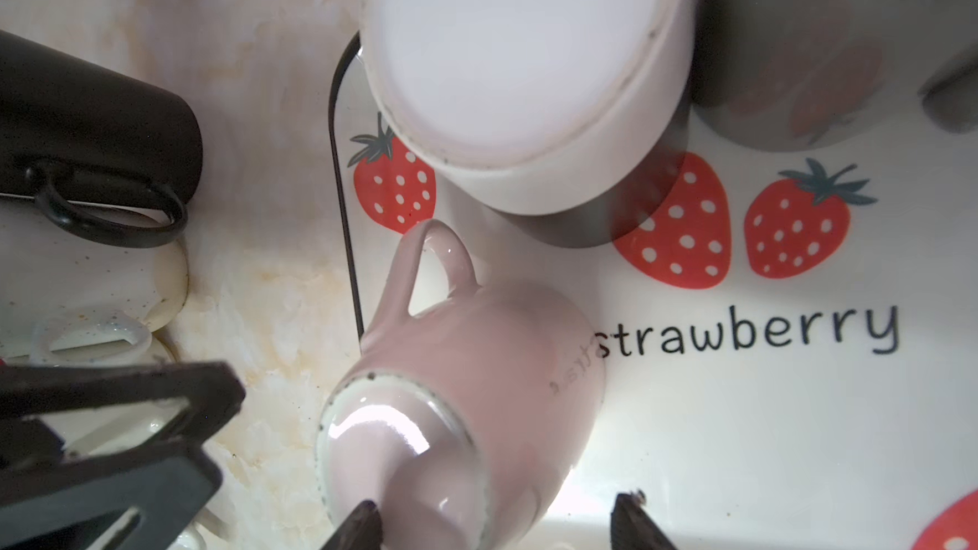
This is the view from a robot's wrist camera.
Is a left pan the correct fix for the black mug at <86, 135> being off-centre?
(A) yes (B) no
A
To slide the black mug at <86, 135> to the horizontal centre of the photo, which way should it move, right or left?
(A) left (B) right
B
